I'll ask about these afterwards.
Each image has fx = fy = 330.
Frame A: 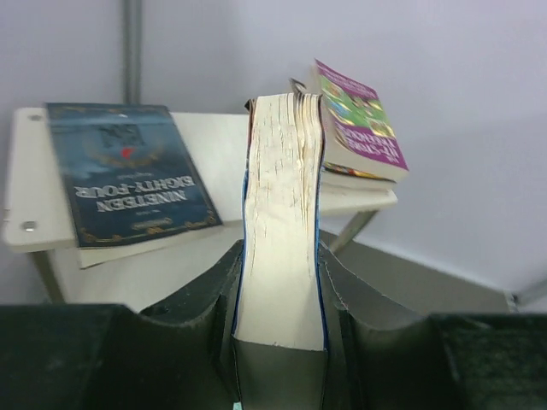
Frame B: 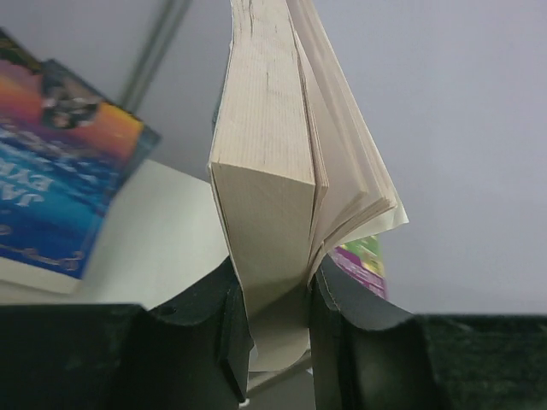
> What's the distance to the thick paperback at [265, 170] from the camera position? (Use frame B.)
78mm or so.
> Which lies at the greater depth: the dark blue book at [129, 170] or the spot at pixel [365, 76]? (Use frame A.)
Farther: the spot at pixel [365, 76]
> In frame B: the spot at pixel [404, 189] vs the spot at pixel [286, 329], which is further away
The spot at pixel [404, 189] is the farther one.
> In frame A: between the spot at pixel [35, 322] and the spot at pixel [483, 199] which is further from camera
The spot at pixel [483, 199].
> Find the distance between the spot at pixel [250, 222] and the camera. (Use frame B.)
Looks like 87mm.
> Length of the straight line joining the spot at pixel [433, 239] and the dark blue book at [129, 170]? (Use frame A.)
The distance is about 807mm.
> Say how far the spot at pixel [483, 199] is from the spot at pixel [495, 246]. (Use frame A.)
I'd say 201mm.
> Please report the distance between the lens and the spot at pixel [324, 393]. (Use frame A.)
Close to 105mm.
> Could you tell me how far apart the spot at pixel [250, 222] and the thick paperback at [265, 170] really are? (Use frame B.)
Roughly 16mm.
